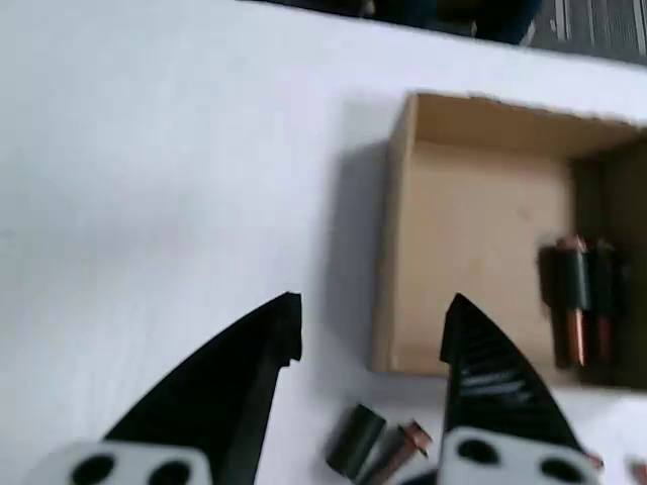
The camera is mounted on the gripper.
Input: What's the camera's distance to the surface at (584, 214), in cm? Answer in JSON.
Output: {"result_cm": 31.2}
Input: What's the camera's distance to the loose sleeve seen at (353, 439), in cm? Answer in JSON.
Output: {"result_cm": 24.2}
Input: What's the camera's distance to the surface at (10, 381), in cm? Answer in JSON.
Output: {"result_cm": 25.1}
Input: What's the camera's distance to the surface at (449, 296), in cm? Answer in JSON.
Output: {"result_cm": 28.6}
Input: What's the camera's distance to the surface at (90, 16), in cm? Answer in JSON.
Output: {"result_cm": 34.0}
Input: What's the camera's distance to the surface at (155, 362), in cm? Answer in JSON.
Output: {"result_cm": 25.9}
